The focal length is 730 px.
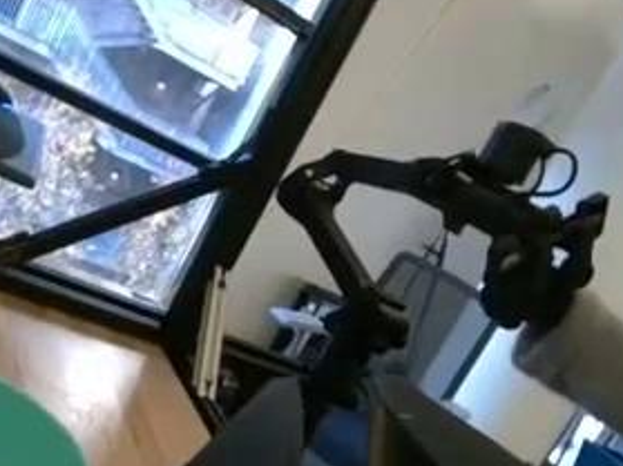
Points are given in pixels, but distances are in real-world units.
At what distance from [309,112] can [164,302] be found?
0.281 meters

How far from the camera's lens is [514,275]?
2.650 ft

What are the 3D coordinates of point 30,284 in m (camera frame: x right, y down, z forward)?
(-0.296, 0.054, 0.739)

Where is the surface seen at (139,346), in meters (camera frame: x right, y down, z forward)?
(-0.188, 0.124, 0.771)

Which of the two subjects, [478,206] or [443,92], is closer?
[478,206]

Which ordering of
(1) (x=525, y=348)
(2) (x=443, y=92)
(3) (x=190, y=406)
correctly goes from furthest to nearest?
(2) (x=443, y=92), (1) (x=525, y=348), (3) (x=190, y=406)

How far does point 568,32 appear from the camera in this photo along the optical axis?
3.641m

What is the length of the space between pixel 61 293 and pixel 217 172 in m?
0.213

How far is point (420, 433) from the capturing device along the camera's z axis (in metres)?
0.084

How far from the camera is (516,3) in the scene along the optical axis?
3.507 m

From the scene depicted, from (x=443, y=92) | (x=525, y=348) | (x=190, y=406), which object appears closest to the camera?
(x=190, y=406)

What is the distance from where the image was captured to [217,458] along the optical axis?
0.246 feet

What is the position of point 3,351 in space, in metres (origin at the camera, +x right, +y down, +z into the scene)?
(-0.260, 0.099, 0.587)

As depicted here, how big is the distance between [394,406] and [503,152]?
2.630ft

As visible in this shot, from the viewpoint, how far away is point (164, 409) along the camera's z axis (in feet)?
2.118

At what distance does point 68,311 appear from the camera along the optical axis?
2.495 ft

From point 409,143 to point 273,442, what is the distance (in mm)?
3495

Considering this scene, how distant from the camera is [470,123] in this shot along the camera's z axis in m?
3.589

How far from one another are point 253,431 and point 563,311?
0.752 metres

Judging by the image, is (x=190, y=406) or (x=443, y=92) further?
(x=443, y=92)

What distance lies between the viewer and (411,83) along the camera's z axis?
3.426m

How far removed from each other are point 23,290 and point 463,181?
51.0cm
